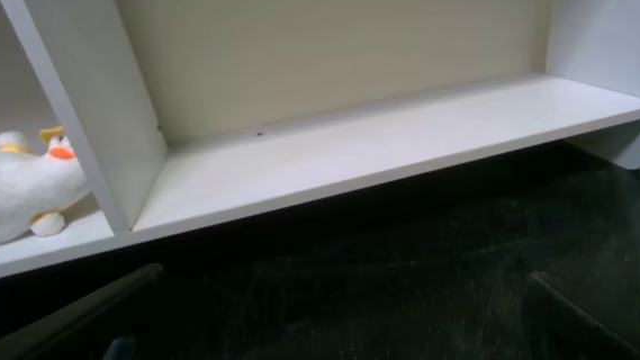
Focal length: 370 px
**Question:** Is the white duck beyond where the jaws end up after a 31 cm advance along their pointing direction?
(1) Yes (2) No
**Answer:** (2)

**Question:** I'm aiming for the white duck: left or right from here?
(1) right (2) left
**Answer:** (2)

